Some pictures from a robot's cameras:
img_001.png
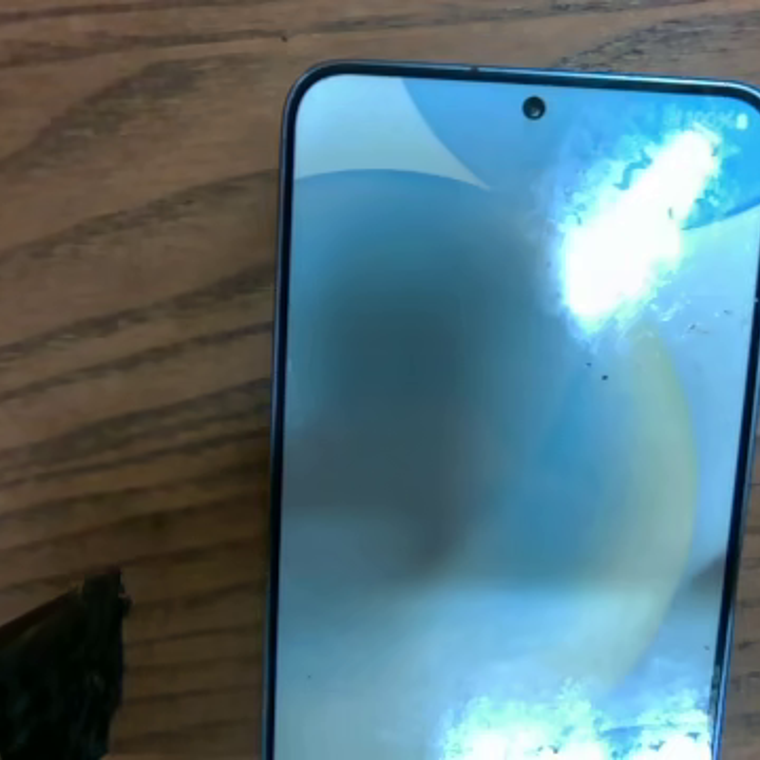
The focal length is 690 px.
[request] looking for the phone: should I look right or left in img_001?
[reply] Right
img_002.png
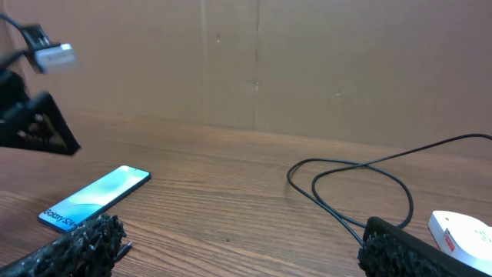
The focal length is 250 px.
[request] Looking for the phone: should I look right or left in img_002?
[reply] Left
